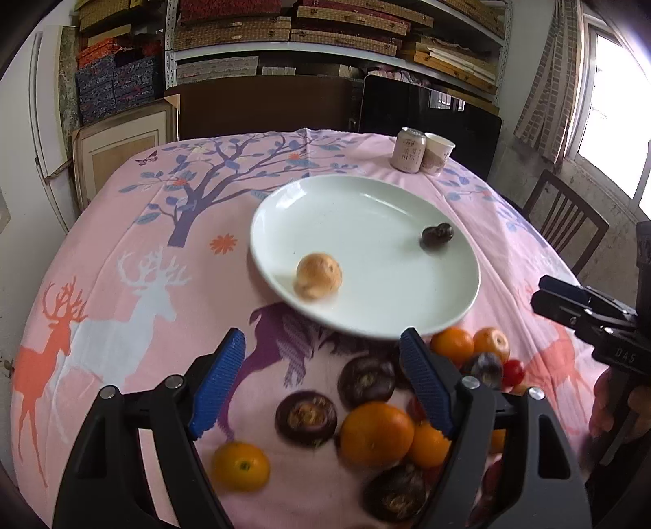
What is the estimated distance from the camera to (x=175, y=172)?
0.395m

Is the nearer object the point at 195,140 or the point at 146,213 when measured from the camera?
the point at 146,213

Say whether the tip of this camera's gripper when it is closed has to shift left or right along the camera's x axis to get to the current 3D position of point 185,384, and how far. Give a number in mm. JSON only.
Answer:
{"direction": "left", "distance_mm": 45}

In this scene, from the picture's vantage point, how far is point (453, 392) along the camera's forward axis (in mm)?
66

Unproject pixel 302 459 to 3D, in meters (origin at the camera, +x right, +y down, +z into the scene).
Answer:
(-0.014, 0.131, 0.135)

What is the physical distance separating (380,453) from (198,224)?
0.311 metres

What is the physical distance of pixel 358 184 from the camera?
0.348 meters

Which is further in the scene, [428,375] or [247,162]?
[247,162]

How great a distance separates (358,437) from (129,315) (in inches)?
8.76

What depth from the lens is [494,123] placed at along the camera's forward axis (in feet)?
3.565

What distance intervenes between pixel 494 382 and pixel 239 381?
19.2cm

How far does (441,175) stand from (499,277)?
0.322m

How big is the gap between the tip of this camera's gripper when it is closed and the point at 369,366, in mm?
66

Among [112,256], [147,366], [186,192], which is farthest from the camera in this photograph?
[186,192]

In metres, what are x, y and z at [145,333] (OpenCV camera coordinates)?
(-0.159, 0.058, 0.179)

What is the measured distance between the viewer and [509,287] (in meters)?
0.268

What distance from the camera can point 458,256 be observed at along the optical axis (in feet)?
0.889

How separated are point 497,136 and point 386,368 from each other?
1.726 meters

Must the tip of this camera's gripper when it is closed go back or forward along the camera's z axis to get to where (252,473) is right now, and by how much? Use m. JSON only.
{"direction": "back", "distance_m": 0.029}

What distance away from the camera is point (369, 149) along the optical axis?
1.790 ft

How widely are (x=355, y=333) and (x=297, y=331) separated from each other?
0.194ft

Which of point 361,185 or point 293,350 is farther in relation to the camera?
point 361,185

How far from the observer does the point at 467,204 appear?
1.350 ft

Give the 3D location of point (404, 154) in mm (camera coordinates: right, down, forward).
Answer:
(172, -236, 464)

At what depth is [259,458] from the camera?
112mm

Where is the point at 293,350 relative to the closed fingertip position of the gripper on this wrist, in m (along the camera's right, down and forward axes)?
(-0.023, 0.033, 0.066)

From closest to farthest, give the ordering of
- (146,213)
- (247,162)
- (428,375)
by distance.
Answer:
(428,375), (146,213), (247,162)
